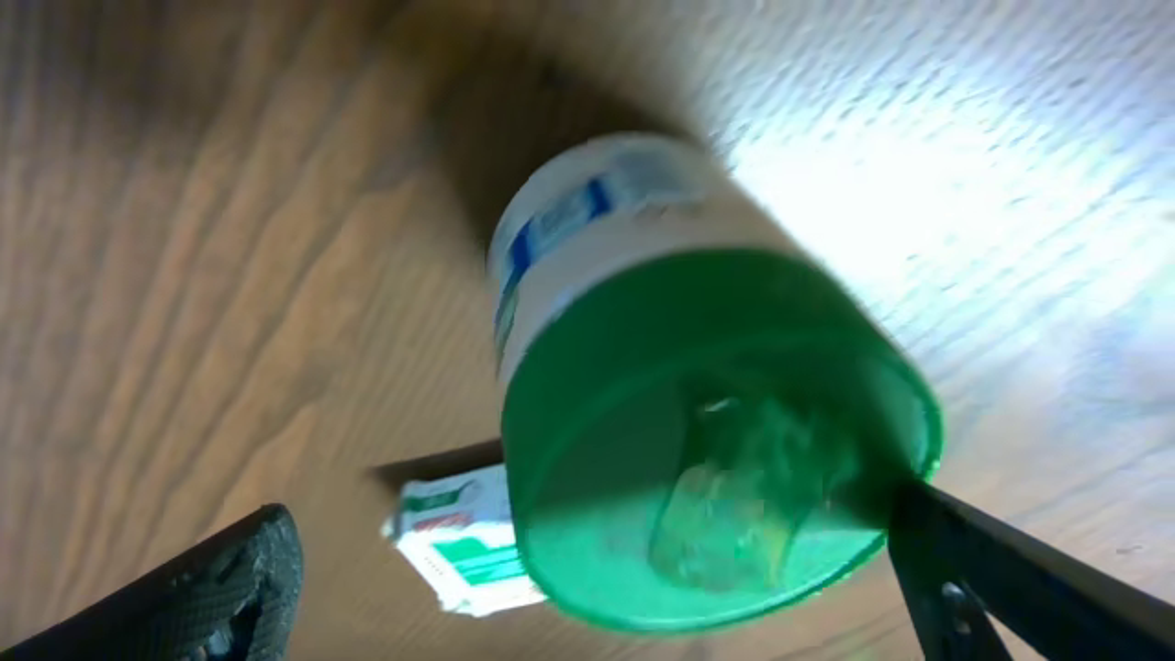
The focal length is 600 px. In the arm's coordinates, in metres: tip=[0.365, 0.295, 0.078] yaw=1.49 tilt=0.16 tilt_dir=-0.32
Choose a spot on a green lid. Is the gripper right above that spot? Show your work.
Green lid: pixel (716, 441)
Spot straight below the gripper: (580, 546)
Gap right in the picture ~ 0.018 m
Gap up in the picture ~ 0.023 m
Picture right, in the arm's axes = (cos(yaw), sin(yaw)) = (cos(1.49), sin(1.49)) = (0.081, 0.997)
Picture up, in the arm's axes = (-sin(yaw), cos(yaw)) = (-0.997, 0.081)
Move = gap right * picture right + gap up * picture up = 0.018 * (0.081, 0.997) + 0.023 * (-0.997, 0.081) = (-0.021, 0.020) m
Target = tip + move = (0.365, 0.295) + (-0.021, 0.020) = (0.344, 0.315) m
Distance to move = sqrt((-0.021)**2 + 0.020**2) = 0.029 m
Lined up (within 0.02 m)? 0.029 >= 0.02, so no
